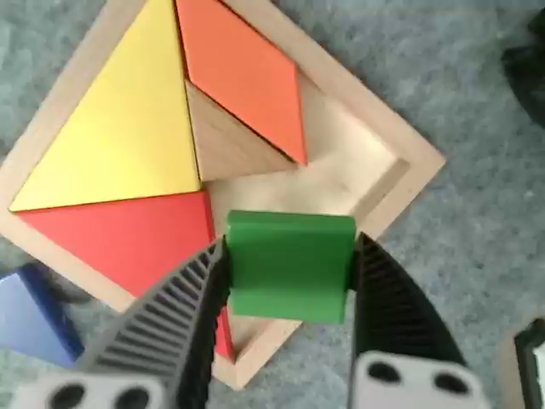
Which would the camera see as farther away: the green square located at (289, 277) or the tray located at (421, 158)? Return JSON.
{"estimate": "tray"}
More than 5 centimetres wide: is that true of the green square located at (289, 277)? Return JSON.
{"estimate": false}
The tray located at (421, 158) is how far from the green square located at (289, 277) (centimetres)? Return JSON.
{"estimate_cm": 6.2}
